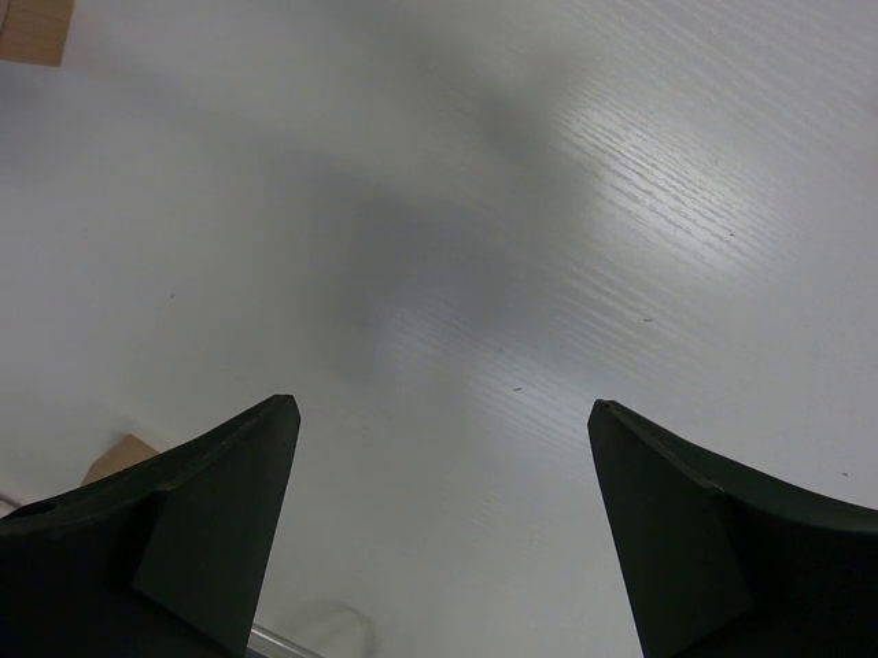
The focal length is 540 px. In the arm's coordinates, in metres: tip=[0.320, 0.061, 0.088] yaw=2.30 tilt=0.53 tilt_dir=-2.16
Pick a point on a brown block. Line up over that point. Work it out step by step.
Brown block: at (34, 28)
Going straight down, the gripper lands at: (472, 306)
Gap right in the image ≈ -0.178 m
Gap up in the image ≈ 0.115 m
Image right, in the arm's axes = (cos(yaw), sin(yaw)) = (cos(2.30), sin(2.30)) = (-0.666, 0.746)
Image up, in the arm's axes = (-sin(yaw), cos(yaw)) = (-0.746, -0.666)
Move = gap right × image right + gap up × image up = -0.178 × (-0.666, 0.746) + 0.115 × (-0.746, -0.666) = (0.033, -0.209) m
Target = tip + move = (0.320, 0.061) + (0.033, -0.209) = (0.353, -0.148) m
Distance to move = √(0.033² + (-0.209)²) = 0.212 m
Lined up before moving (within 0.02 m)? 0.212 ≥ 0.02, so no
